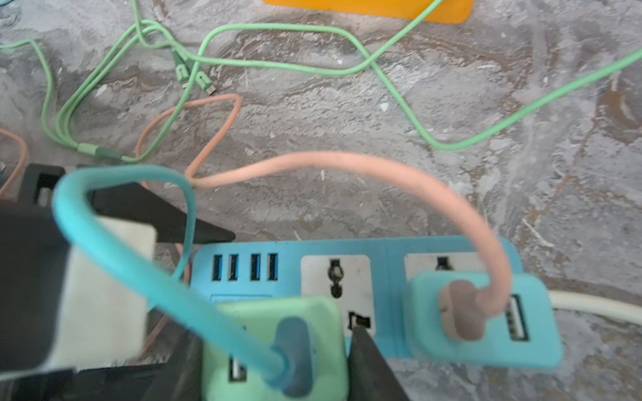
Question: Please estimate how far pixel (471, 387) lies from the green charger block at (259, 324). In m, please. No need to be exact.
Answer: Around 0.14 m, point to point.

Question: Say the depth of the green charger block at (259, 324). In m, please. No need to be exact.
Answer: Maybe 0.09 m.

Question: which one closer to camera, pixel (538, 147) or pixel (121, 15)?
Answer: That would be pixel (538, 147).

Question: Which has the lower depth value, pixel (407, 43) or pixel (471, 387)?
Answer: Pixel (471, 387) sits closer.

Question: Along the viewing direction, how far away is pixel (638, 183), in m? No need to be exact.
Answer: It's about 0.20 m away.

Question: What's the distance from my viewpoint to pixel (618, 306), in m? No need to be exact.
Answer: It's roughly 0.18 m from the lens.

